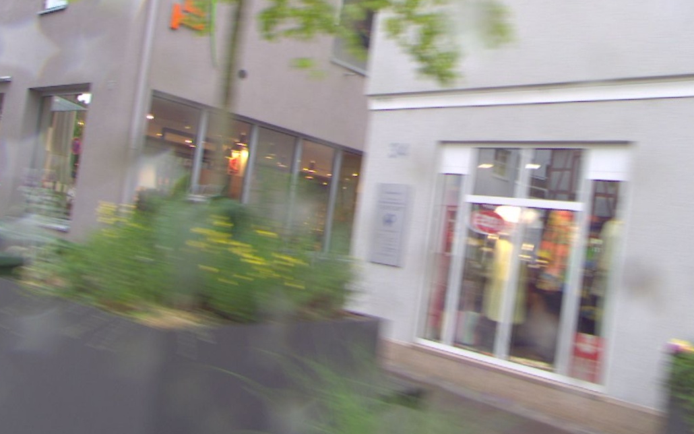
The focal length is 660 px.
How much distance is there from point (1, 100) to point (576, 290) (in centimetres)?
1404

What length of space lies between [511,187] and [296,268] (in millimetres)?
6893

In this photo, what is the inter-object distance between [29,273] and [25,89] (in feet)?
36.9

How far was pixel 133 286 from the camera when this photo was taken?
10.9ft

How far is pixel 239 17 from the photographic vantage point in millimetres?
3860

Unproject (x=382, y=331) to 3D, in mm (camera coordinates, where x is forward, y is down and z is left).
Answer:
(7560, 1256, -417)

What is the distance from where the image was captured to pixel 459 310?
24.3 feet

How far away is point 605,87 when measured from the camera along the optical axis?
18.9ft

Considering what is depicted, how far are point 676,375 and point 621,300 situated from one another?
3.86 ft

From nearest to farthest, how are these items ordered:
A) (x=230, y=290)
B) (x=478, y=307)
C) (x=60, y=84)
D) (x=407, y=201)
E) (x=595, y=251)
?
(x=230, y=290), (x=595, y=251), (x=407, y=201), (x=478, y=307), (x=60, y=84)

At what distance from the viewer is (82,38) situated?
40.3 ft

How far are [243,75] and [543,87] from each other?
759 cm

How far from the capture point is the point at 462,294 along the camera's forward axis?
309 inches

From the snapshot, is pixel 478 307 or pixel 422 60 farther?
pixel 478 307

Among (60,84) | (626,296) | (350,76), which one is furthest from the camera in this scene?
(350,76)

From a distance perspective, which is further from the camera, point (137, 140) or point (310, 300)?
point (137, 140)

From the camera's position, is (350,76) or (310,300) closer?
(310,300)

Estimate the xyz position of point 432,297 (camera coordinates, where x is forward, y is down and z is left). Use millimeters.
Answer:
(7399, 871, -966)

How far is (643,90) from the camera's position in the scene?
17.9ft

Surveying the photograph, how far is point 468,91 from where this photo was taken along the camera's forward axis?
22.8 feet

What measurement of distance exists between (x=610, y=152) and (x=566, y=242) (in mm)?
1084

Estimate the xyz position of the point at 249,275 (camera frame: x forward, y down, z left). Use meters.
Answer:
(3.15, 0.26, 0.43)

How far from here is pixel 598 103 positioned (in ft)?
19.1
